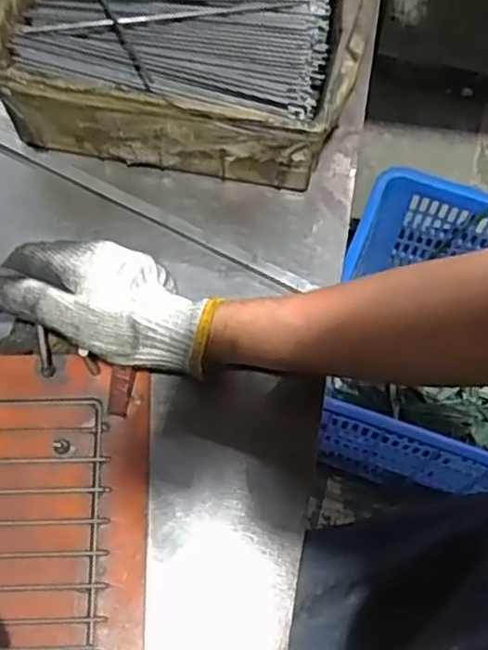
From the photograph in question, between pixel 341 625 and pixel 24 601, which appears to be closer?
pixel 24 601

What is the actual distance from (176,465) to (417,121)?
1.206 metres

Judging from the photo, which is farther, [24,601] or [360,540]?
[360,540]

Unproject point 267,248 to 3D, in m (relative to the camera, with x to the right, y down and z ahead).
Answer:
(0.018, -0.052, 0.498)

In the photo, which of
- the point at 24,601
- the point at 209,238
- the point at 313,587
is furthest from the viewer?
the point at 313,587

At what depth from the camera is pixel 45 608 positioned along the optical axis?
1.240ft

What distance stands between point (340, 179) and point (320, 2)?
0.129 m

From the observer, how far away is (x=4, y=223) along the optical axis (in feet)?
1.666

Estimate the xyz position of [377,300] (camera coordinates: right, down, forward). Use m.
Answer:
(0.078, -0.011, 0.382)

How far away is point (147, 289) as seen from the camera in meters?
0.418

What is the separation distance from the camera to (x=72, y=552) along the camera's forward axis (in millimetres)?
394

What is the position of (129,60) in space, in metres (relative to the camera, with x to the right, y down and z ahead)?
(-0.079, -0.178, 0.492)

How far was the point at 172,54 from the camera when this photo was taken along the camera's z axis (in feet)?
1.640

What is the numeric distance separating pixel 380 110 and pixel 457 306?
117.2 cm

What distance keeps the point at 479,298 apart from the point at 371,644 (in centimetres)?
30.1

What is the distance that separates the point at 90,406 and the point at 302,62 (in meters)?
0.288

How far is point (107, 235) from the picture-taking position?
0.507m

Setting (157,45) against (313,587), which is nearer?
(157,45)

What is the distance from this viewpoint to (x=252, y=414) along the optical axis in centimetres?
45.0

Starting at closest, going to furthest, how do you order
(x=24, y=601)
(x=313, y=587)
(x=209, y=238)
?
1. (x=24, y=601)
2. (x=209, y=238)
3. (x=313, y=587)

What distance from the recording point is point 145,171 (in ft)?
1.731

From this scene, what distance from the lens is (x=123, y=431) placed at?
42.9 centimetres

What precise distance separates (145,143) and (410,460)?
0.683 m
